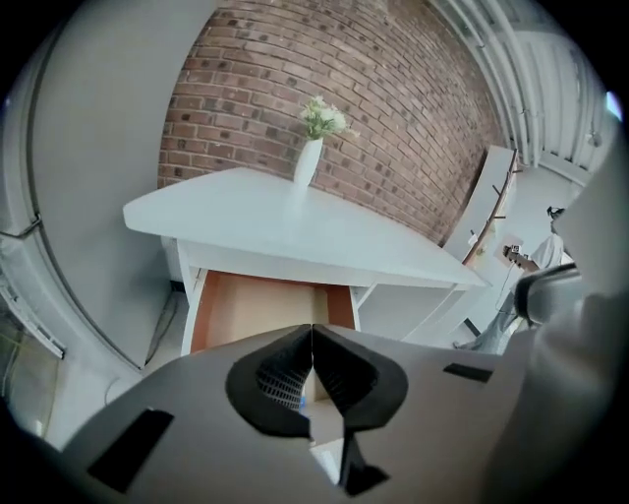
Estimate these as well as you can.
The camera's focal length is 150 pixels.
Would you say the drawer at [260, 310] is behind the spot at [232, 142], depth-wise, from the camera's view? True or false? False
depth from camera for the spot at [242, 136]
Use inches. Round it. 18 in
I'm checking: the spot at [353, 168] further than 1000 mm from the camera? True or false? False
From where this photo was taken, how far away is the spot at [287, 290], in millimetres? 342 mm
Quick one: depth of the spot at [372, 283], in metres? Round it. 0.26 m
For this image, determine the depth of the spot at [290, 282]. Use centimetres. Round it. 35 cm
